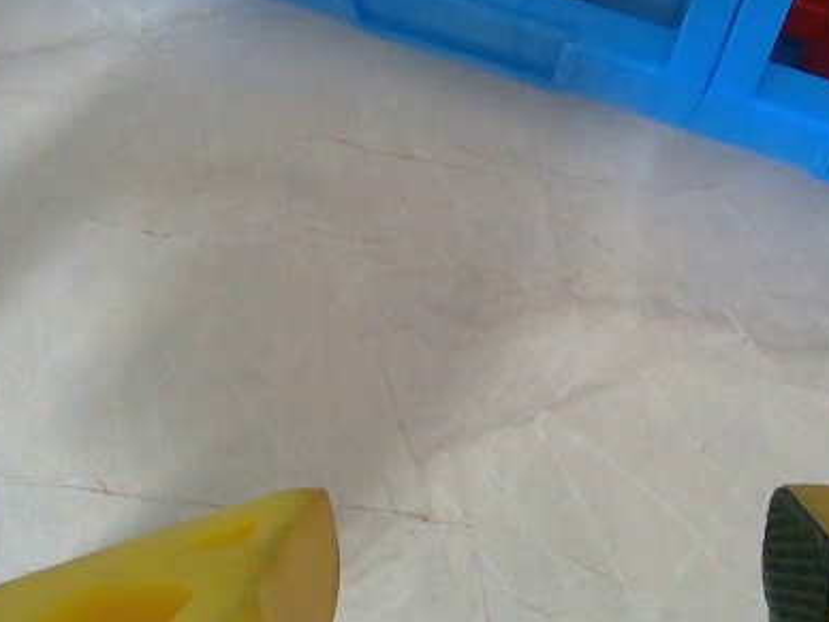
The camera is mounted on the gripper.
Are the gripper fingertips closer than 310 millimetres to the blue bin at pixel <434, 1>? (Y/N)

Y

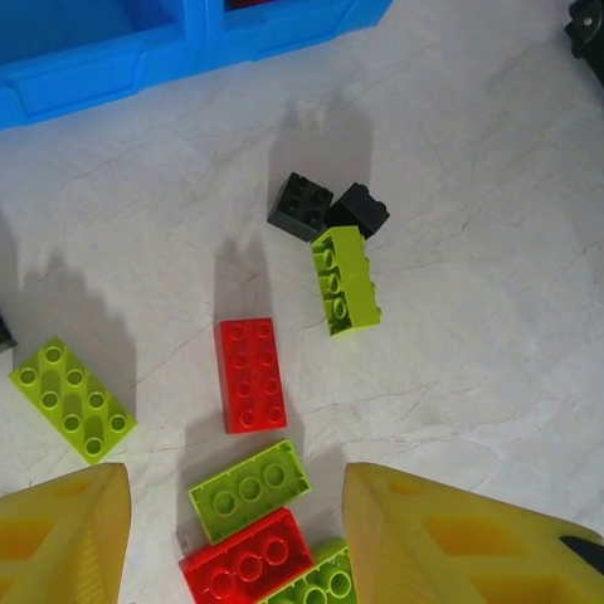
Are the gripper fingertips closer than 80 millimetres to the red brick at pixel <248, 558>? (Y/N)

N

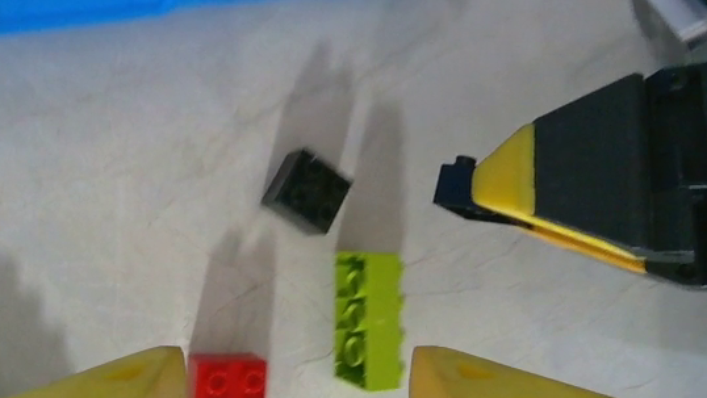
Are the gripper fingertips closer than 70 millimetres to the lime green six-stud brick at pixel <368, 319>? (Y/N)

N

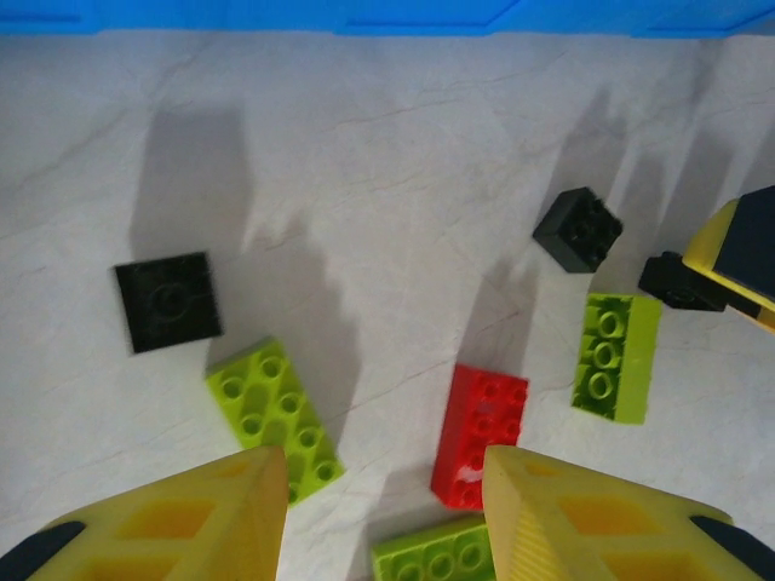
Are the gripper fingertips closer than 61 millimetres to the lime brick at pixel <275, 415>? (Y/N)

N

